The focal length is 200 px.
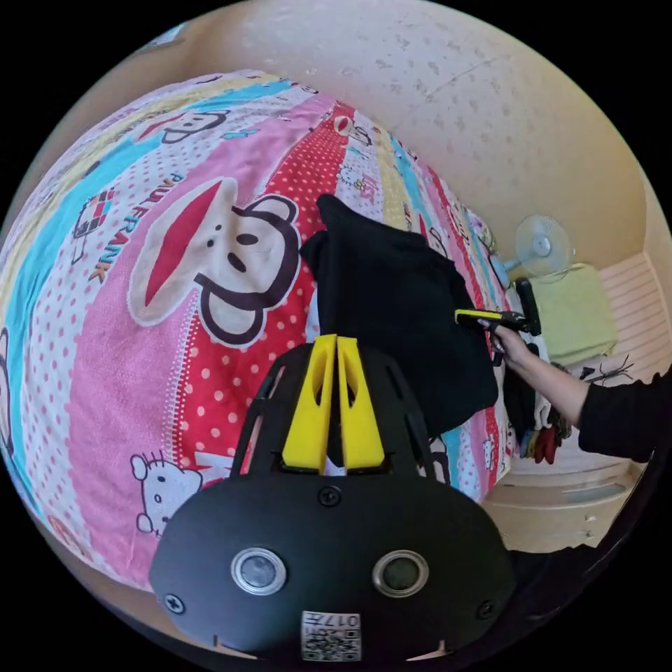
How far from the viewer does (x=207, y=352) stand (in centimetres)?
14.2

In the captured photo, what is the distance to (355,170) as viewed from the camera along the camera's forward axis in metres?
0.346

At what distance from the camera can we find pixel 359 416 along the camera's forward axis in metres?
0.075

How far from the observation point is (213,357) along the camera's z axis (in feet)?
0.472

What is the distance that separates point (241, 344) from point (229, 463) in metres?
0.101

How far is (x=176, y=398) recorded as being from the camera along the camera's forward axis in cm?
12.1

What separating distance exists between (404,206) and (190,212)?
1.657 ft

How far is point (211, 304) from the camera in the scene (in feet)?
0.496

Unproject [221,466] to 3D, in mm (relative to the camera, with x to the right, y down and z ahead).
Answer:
(-93, 99, 124)

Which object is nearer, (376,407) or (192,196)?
(376,407)

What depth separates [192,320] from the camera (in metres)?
0.141

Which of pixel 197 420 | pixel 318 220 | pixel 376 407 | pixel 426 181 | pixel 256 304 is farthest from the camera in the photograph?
pixel 426 181

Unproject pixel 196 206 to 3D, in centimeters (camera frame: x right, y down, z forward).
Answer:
(-15.4, -14.8, 15.1)

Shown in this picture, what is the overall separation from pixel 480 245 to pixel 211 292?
155.7 cm

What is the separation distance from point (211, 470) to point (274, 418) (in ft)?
0.369

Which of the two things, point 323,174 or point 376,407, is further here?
point 323,174

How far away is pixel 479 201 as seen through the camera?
1015mm

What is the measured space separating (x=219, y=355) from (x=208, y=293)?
0.058 m

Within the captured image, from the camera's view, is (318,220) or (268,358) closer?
(268,358)

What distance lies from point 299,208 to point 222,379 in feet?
0.746

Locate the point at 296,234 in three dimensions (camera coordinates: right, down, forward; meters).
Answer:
(-0.050, -0.131, 0.216)

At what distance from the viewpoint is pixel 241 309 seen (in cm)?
16.5

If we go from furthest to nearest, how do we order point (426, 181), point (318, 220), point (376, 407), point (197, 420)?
point (426, 181) → point (318, 220) → point (197, 420) → point (376, 407)
